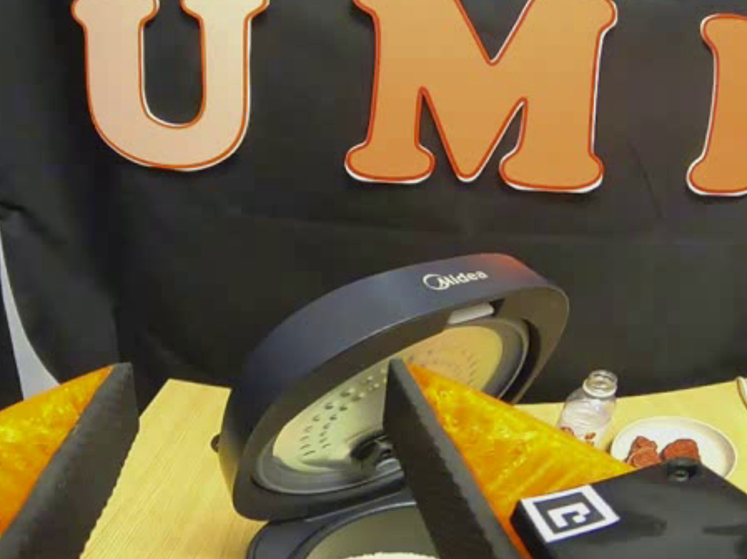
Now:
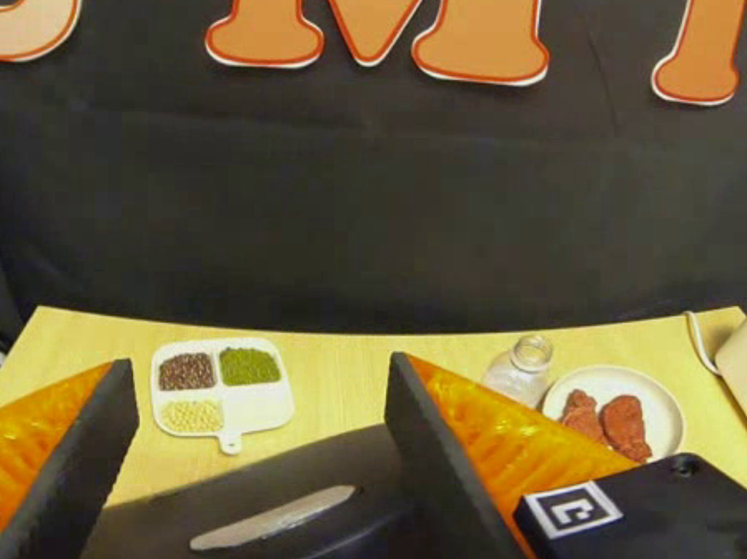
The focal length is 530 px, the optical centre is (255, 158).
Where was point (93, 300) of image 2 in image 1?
[217, 380]
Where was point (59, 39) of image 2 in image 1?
[223, 155]
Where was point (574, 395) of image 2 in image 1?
[638, 440]
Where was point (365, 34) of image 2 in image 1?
[465, 156]
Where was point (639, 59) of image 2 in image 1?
[675, 162]
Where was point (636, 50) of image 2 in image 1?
[672, 155]
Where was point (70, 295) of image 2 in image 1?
[193, 377]
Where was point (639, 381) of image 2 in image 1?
[696, 427]
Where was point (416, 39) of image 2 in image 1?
[503, 159]
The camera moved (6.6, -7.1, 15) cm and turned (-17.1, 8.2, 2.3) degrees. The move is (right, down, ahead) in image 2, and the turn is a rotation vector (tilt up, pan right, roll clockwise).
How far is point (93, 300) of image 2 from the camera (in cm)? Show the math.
In image 1: (217, 380)
Lens distortion: too large to triangulate
Estimated depth: about 79.1 cm
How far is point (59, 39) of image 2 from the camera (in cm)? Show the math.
In image 1: (223, 155)
Lens distortion: too large to triangulate
Estimated depth: about 55.5 cm
